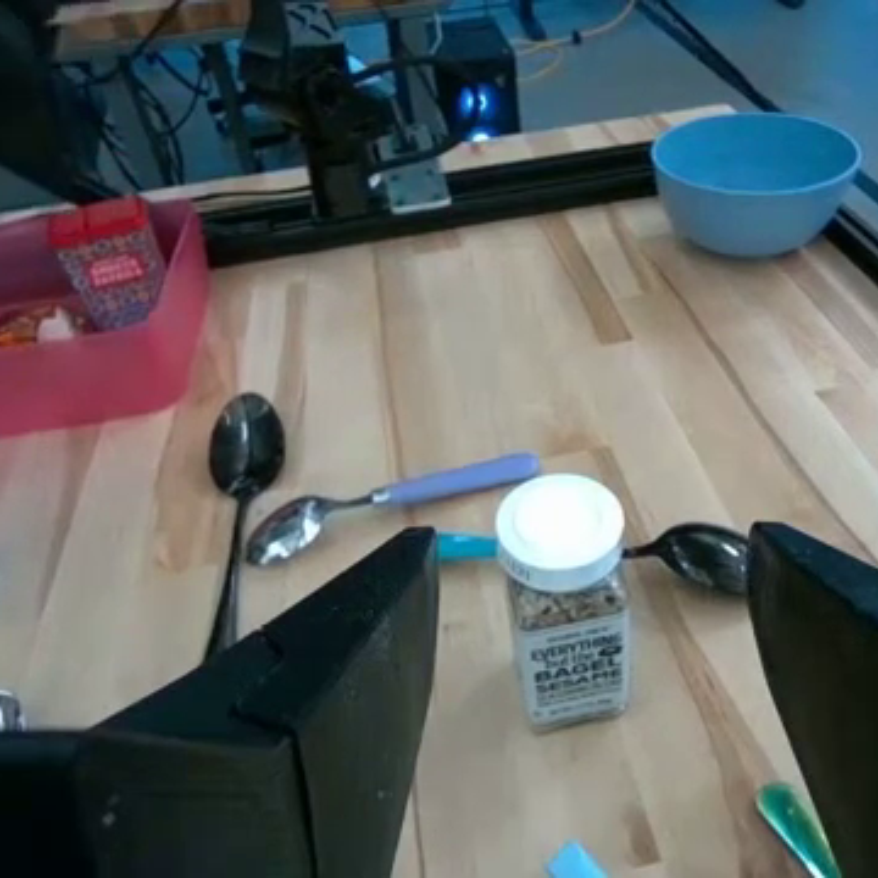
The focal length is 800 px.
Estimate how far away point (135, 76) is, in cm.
151.5
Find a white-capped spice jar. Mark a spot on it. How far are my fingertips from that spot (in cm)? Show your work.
Where the fingertips would meet: pixel (612, 567), depth ≈ 10.9 cm
White-capped spice jar: pixel (564, 598), depth ≈ 27.5 cm
Ahead = object depth − fingertip depth = 27.5 − 10.9 = 16.6 cm
Right of the fingertips ≈ 0.0 cm
Down from the fingertips ≈ 3.9 cm
Total distance = √(ahead² + right² + down²) = √(16.6² + 0.0² + 3.9²) = 17.1 cm
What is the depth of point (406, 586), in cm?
8.6
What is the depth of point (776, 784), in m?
0.306
